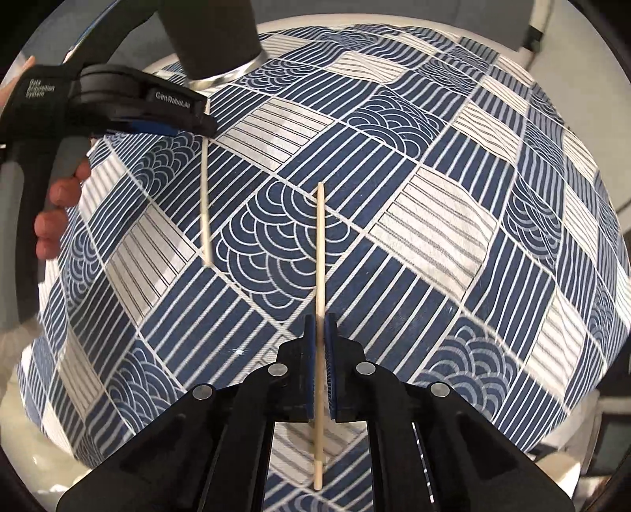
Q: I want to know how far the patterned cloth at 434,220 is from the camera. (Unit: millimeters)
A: 144
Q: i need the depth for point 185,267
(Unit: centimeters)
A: 14.6
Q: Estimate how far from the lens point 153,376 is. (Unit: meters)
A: 0.124
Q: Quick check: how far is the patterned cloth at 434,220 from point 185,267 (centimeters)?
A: 16.7
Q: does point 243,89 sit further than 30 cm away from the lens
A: No
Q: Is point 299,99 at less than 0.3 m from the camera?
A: Yes
